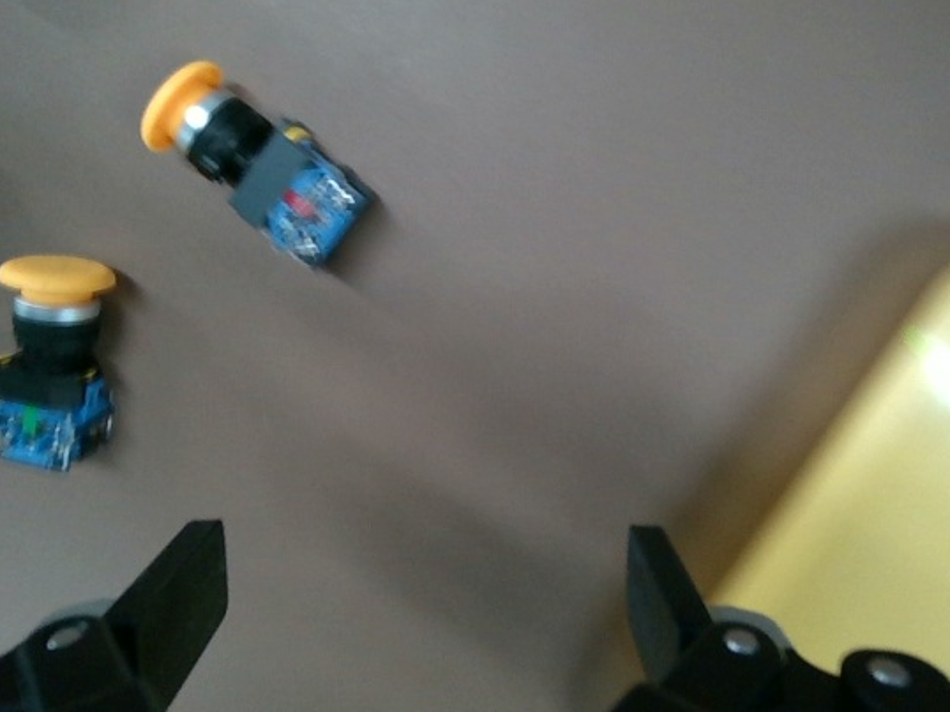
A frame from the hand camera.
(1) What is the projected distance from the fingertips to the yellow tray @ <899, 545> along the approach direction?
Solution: 10.3 centimeters
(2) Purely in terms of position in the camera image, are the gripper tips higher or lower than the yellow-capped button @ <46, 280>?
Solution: Lower
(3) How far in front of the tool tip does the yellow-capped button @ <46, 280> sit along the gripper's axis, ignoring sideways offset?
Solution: 9.3 centimeters
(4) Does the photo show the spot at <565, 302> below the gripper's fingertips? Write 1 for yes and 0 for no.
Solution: 0
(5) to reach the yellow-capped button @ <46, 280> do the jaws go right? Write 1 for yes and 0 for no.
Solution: 0
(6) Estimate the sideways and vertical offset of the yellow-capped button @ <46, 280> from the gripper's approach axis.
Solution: 14.6 centimeters to the left, 5.3 centimeters up
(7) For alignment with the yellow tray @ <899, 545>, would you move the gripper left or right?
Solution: Right
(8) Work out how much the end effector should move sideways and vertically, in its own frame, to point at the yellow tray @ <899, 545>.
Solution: 18.3 centimeters to the right, 5.6 centimeters down
